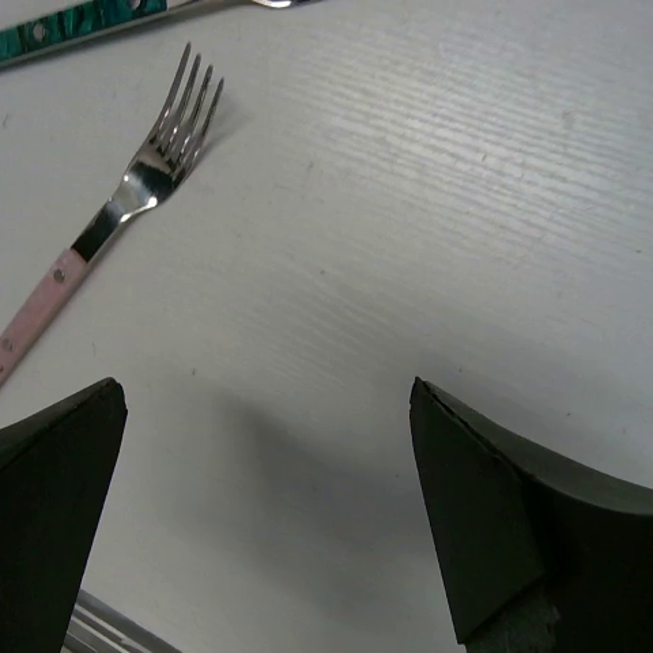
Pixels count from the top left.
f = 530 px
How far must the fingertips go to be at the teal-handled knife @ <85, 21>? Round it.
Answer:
18cm
